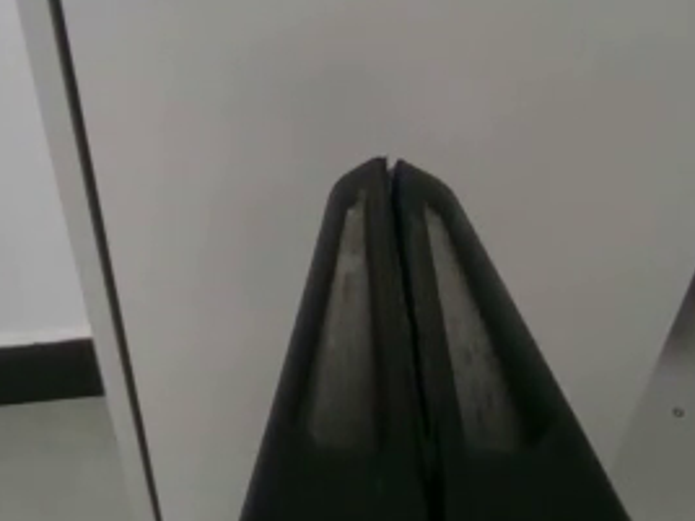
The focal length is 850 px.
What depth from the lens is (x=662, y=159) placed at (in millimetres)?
280

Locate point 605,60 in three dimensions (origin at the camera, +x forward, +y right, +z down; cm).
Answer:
(24.7, 7.5, -5.8)

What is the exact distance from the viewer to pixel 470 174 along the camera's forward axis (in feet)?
0.86

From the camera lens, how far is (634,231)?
0.30 metres

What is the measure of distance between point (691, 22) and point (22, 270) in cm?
50.8

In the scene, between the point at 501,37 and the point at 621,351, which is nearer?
the point at 501,37

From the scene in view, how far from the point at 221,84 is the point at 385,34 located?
0.04 m

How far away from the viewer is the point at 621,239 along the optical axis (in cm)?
30.2

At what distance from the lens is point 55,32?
20.0 cm

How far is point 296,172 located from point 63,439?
0.51m

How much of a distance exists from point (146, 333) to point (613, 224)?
16.3cm

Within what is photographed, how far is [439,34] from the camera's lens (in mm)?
225

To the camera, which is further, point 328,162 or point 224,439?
point 224,439

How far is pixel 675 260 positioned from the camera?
0.32 meters

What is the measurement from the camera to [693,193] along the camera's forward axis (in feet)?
0.96

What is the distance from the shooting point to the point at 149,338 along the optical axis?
0.909ft

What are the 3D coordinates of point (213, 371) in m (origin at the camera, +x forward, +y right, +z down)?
(0.297, -0.047, 0.039)

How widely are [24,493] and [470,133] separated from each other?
528 mm

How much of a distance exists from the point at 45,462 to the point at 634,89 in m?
0.56

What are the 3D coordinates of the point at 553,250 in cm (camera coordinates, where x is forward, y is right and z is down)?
(29.8, 7.1, -0.4)

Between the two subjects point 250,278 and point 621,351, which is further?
point 621,351
